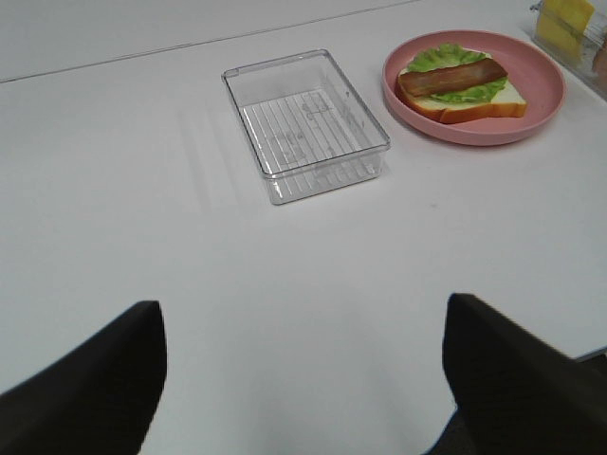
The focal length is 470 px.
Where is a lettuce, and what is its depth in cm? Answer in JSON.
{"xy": [450, 54], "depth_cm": 59.8}
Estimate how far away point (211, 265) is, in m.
0.430
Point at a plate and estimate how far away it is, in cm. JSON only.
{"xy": [536, 76], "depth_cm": 58.1}
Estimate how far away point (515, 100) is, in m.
0.539
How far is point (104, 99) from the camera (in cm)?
60.4
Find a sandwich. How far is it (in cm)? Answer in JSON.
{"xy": [453, 84], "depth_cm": 55.0}
